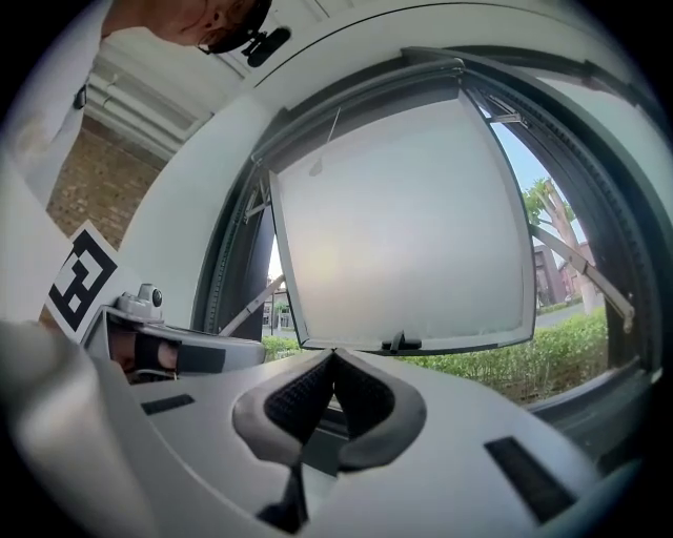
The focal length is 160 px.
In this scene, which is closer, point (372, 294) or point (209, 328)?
point (209, 328)

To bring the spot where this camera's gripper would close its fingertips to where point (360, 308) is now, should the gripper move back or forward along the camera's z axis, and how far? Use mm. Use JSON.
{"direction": "forward", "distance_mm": 396}

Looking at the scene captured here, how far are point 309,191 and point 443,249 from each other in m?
0.488

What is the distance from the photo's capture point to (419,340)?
40.6cm

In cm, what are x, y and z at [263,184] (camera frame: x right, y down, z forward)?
(-28.6, -34.4, 55.7)

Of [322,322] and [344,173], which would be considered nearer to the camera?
[344,173]

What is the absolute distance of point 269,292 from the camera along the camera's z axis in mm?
533

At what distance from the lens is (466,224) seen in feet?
1.136

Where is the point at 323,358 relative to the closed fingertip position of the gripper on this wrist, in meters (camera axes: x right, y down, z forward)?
(-0.001, 0.003, -0.014)

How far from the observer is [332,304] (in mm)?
547

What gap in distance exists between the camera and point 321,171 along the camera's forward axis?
20.78 inches

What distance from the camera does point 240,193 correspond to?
18.88 inches

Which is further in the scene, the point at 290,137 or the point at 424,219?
the point at 290,137

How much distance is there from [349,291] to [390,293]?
13.2 cm

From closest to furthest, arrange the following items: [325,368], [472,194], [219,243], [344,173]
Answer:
[325,368], [472,194], [219,243], [344,173]

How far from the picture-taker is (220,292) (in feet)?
1.220

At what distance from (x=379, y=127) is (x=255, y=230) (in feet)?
1.844

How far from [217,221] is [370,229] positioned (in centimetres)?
49.6

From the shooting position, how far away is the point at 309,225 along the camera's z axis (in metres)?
0.565

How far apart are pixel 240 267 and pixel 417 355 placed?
0.596 m

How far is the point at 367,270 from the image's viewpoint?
1.589ft

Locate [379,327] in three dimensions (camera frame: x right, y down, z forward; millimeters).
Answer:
(138, 179, 476)

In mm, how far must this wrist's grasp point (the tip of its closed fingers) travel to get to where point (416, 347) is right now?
415

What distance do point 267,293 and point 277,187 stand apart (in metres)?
0.436

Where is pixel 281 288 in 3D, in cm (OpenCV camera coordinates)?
(-20.8, 6.8, 59.3)

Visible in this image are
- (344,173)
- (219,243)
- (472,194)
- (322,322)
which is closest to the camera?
(472,194)

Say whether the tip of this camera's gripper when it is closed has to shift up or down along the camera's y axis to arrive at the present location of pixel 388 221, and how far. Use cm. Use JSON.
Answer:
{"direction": "up", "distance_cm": 19.9}
